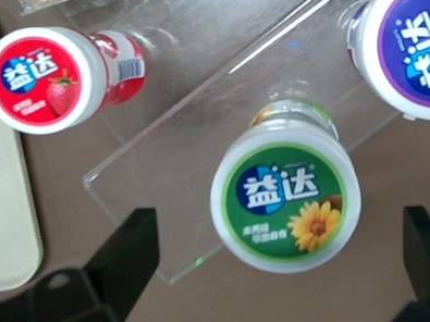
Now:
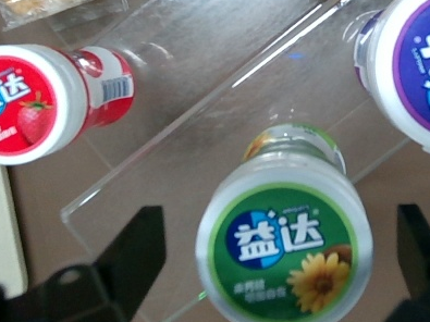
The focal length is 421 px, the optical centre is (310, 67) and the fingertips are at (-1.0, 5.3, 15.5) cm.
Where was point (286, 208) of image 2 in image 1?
[287, 163]
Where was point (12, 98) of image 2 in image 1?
[42, 74]
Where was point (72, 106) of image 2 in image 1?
[94, 82]
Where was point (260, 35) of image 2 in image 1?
[262, 21]
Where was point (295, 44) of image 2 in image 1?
[294, 28]
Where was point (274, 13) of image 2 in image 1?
[275, 1]
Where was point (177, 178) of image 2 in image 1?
[189, 148]
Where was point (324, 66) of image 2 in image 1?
[320, 49]
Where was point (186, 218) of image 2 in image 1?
[197, 182]
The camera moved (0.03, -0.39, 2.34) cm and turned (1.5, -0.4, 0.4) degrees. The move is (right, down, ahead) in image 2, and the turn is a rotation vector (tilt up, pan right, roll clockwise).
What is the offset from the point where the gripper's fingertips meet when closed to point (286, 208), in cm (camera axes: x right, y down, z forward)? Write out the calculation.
Same point in image 1: (287, 163)
Lens distortion: small
Corrected for the turn = (287, 163) rotated by (-1.5, 0.4, -0.4) degrees = (291, 175)
Shift in y = 175 - 208 = -33 px
Pixels from centre = 175 - 67 = 108 px
Depth = (focal length × move down - pixels from centre × move ahead) / shift = (421 × (-0.39) - 108 × 2.34) / (-33) = (-164.19 - 252.72) / (-33) = -416.91 / (-33) = 12.6 cm
Right of the camera = (x - centre x) × depth / focal length = (286 - 310) × 12.6 / 421 = -0.7 cm
Down from the camera = (y - centre y) × depth / focal length = (208 - 67) × 12.6 / 421 = 4.2 cm
Offset = (right, down, depth) - fingertips = (-0.7, 4.2, 12.6) - (-1.0, 5.3, 15.5) = (0.3, -1.1, -2.9) cm
Between the fingers? maybe
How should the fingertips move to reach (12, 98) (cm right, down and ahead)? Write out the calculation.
Same point in image 1: (42, 74)
Lens distortion: small
Corrected for the turn = (42, 74) rotated by (-1.5, 0.4, -0.4) degrees = (46, 87)
Shift in x = 46 - 12 = 34 px
Pixels from centre = 46 - 310 = -264 px
Depth = (focal length × move right - pixels from centre × move ahead) / shift = (421 × 0.03 - (-264) × 2.34) / 34 = (12.63 - (-617.76)) / 34 = 630.39 / 34 = 18.5 cm
Right of the camera ≈ -13.3 cm
Down from the camera ≈ 1.4 cm
Offset = (right, down, depth) - fingertips = (-13.3, 1.4, 18.5) - (-1.0, 5.3, 15.5) = (-12.3, -3.9, 3.0) cm
Between the fingers? no
